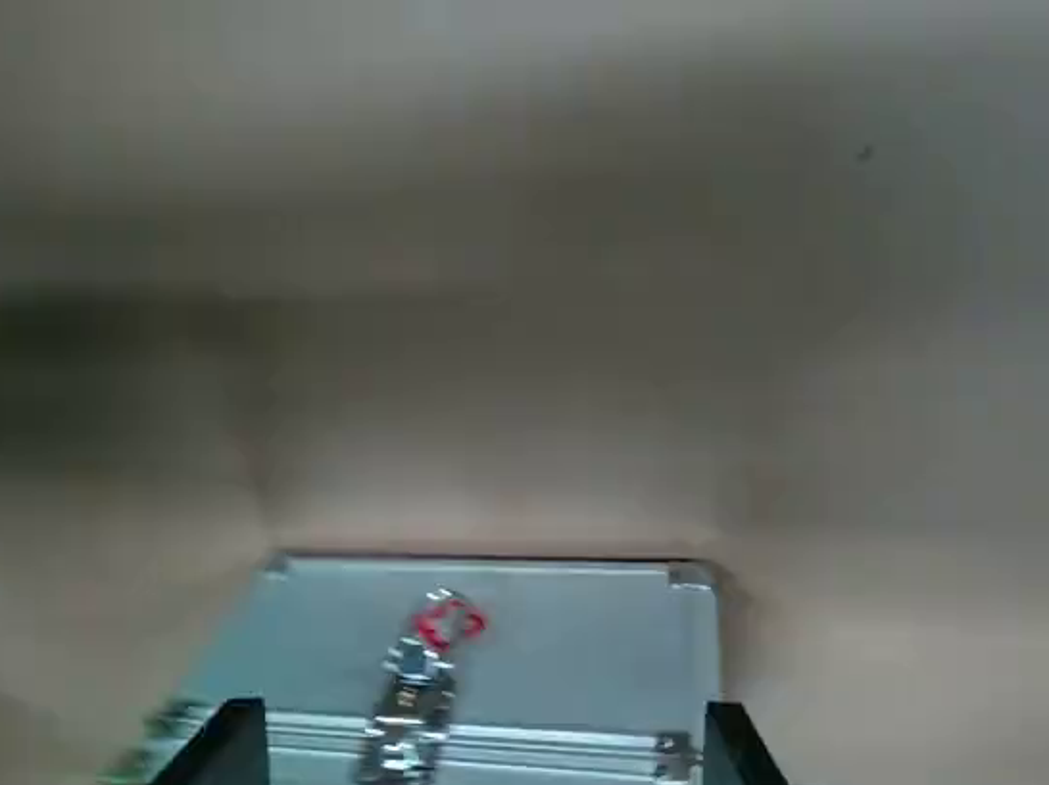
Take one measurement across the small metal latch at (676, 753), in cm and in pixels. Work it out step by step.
True span ~ 1.9 cm
Endpoints: (676, 732), (676, 784)
Span in pixels = 784 - 732 = 52 px
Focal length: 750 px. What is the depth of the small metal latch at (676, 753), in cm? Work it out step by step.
Depth = focal length * true span / span in pixels = 750 * 1.9 / 52 = 27.4 cm
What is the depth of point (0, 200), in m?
0.328
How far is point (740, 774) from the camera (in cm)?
11.2
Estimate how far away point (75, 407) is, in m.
0.388
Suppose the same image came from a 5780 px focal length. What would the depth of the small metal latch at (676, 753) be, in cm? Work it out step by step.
Depth = focal length * true span / span in pixels = 5780 * 1.9 / 52 = 211.2 cm
